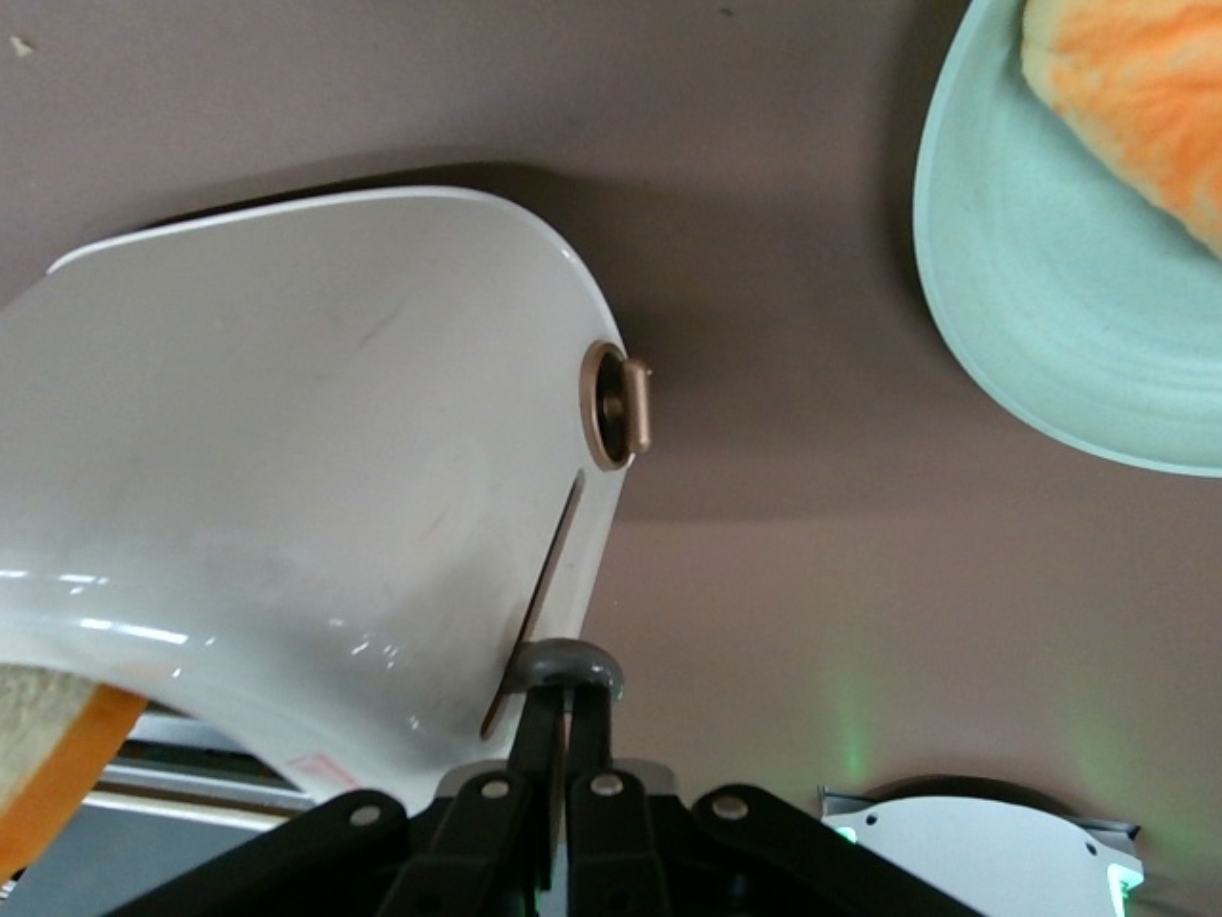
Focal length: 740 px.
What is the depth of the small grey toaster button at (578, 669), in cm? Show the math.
Physical size ≈ 2.3 cm
Endpoints: (514, 663), (620, 673)
Size in pixels = √((620 − 514)² + (673 − 663)²) = 106 px
Depth = focal length × physical size ÷ size in pixels = 740 × 2.3 ÷ 106 = 16.1 cm
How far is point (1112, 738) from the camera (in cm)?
38.2
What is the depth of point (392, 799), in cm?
10.7
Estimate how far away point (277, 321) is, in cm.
17.7
